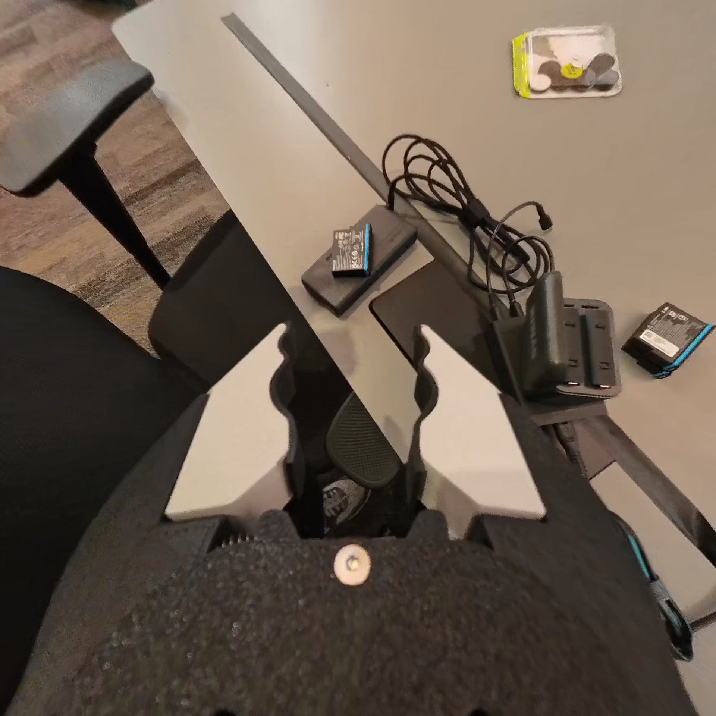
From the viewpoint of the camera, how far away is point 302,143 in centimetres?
40.3

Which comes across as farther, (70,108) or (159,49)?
(159,49)

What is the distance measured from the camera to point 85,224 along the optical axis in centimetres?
126.3

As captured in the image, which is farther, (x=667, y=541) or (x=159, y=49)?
(x=159, y=49)

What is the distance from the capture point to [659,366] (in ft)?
0.896

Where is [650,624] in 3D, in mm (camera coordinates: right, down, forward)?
(45, 41, 46)

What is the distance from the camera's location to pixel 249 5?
49.4cm

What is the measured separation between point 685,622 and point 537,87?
1.846 feet

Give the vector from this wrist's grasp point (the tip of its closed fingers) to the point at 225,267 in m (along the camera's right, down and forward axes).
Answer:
(-0.258, -0.161, 0.434)

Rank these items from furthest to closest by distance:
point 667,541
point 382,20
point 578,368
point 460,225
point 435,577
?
1. point 382,20
2. point 460,225
3. point 667,541
4. point 578,368
5. point 435,577

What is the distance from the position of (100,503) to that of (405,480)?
25.5 centimetres

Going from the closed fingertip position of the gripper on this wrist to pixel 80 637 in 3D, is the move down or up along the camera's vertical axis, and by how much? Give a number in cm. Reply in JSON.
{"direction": "down", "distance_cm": 5.7}

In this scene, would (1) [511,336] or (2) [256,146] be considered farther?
(2) [256,146]

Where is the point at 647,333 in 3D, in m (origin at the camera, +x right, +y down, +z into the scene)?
(0.264, -0.022, 0.274)

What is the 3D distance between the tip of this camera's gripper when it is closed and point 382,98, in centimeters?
42.9

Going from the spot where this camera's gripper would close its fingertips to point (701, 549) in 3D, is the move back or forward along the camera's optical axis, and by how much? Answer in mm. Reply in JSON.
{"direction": "forward", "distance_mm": 91}

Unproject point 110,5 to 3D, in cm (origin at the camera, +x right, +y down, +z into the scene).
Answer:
(-138.0, -196.8, 167.5)

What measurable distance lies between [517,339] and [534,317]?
0.073 meters

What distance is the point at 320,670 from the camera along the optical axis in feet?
0.129

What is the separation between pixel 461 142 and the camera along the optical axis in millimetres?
379

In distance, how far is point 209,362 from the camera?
54.2 cm

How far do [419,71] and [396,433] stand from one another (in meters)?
0.493

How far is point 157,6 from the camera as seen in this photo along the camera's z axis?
51.4 cm

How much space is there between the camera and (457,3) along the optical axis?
0.449m

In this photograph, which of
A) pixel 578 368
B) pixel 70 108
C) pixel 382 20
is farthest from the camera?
pixel 382 20

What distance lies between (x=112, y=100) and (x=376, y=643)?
608 mm

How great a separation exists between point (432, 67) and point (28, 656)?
681mm
